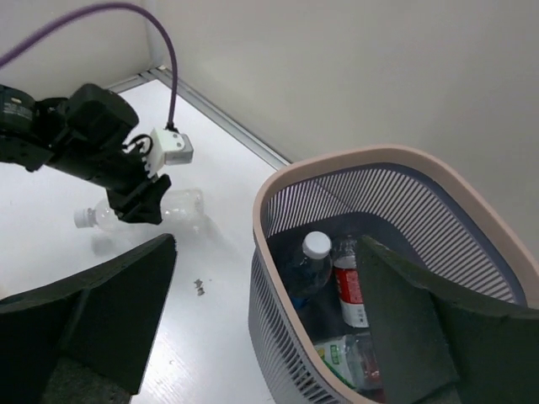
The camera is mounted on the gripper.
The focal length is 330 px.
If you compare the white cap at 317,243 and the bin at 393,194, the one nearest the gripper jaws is the white cap.
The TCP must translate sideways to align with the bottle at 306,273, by 1.6 inches right.
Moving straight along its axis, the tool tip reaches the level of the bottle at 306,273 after 4.3 inches.
